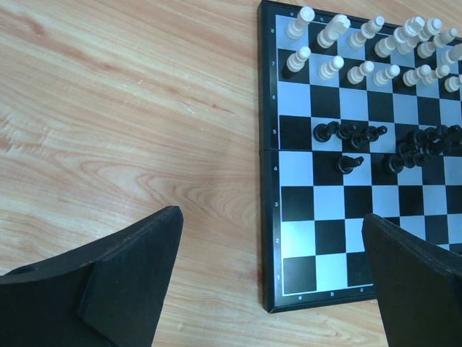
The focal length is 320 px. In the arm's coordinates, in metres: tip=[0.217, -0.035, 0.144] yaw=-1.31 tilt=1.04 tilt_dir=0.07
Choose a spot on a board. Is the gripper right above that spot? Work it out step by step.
Board: at (319, 201)
Spot straight below the gripper: (223, 218)
Offset right in the picture: about 0.084 m
Offset up in the picture: about 0.018 m
Picture right, in the arm's axes = (cos(yaw), sin(yaw)) = (cos(-1.31), sin(-1.31)) = (0.258, -0.966)
Picture up, in the arm's axes = (-sin(yaw), cos(yaw)) = (0.966, 0.258)
Move = offset right * picture right + offset up * picture up = 0.084 * (0.258, -0.966) + 0.018 * (0.966, 0.258) = (0.039, -0.077) m
Goal = tip + move = (0.217, -0.035) + (0.039, -0.077) = (0.256, -0.112) m
Distance to move = sqrt(0.039^2 + (-0.077)^2) = 0.086 m
Lined up (within 0.02 m)? 0.086 >= 0.02, so no
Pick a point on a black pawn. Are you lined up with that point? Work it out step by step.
Black pawn: at (325, 131)
Spot straight below the gripper: (223, 218)
Offset right in the picture: about 0.087 m
Offset up in the picture: about 0.082 m
Picture right, in the arm's axes = (cos(yaw), sin(yaw)) = (cos(-1.31), sin(-1.31)) = (0.258, -0.966)
Picture up, in the arm's axes = (-sin(yaw), cos(yaw)) = (0.966, 0.258)
Move = offset right * picture right + offset up * picture up = 0.087 * (0.258, -0.966) + 0.082 * (0.966, 0.258) = (0.102, -0.063) m
Goal = tip + move = (0.217, -0.035) + (0.102, -0.063) = (0.319, -0.098) m
Distance to move = sqrt(0.102^2 + (-0.063)^2) = 0.120 m
Lined up (within 0.02 m)? 0.120 >= 0.02, so no
